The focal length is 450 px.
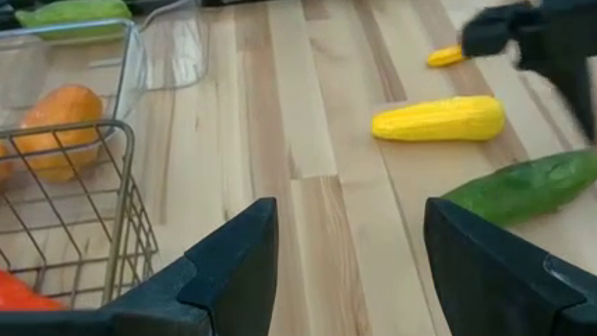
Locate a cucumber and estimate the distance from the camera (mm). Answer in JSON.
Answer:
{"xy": [519, 186], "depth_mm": 352}

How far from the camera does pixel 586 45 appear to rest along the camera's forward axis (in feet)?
0.68

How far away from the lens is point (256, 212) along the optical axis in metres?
0.10

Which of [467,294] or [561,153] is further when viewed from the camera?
[561,153]

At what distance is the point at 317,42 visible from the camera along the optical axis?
53.3 centimetres

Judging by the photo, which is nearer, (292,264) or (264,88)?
(292,264)

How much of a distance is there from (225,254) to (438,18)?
0.55 metres

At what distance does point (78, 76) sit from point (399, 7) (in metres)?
0.40

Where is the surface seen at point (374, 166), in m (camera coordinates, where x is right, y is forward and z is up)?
(0.070, 0.417, 0.002)

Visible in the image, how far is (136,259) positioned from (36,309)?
7.5 cm

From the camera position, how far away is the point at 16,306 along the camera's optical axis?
1.072 ft

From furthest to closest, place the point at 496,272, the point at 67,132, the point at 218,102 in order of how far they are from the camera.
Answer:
1. the point at 218,102
2. the point at 67,132
3. the point at 496,272

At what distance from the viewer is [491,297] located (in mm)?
75

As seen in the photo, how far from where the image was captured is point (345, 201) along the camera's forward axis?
396 mm

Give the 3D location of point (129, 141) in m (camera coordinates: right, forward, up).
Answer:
(-0.110, 0.294, 0.017)

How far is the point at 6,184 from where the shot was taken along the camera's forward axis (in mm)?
427

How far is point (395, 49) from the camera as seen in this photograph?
0.52 metres

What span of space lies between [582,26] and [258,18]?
430 mm
